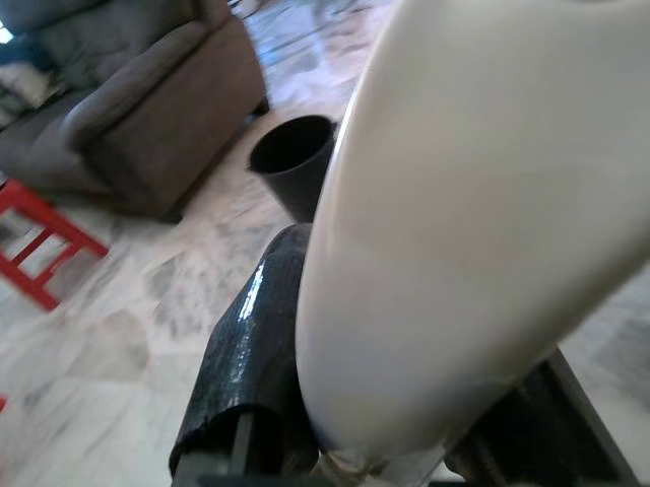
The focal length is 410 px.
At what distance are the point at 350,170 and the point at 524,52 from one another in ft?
0.103

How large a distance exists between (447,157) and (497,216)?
1.2 centimetres

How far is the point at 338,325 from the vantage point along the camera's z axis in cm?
7.3

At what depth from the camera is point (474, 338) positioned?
6.4 cm

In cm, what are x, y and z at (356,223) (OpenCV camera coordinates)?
(0.5, -0.3, 7.0)

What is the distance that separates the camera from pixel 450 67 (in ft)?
0.211

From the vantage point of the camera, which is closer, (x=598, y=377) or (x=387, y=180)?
(x=387, y=180)

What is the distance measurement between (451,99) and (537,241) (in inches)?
1.00

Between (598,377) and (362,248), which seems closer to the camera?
(362,248)

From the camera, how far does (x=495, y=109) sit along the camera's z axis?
63 mm

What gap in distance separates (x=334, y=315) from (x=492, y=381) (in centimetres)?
2.9

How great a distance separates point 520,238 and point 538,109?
1.9 centimetres

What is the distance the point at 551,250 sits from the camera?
0.198 feet

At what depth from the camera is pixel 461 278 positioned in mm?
64

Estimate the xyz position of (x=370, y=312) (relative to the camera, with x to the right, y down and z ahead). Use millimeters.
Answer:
(8, 13, 70)

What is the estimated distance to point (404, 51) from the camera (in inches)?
2.62

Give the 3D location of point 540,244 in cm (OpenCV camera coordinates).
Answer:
(3.2, 0.1, 6.1)

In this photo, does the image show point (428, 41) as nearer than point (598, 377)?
Yes

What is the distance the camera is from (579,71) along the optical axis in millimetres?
59

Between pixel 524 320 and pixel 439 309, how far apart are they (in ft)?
0.042

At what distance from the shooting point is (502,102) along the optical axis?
63mm
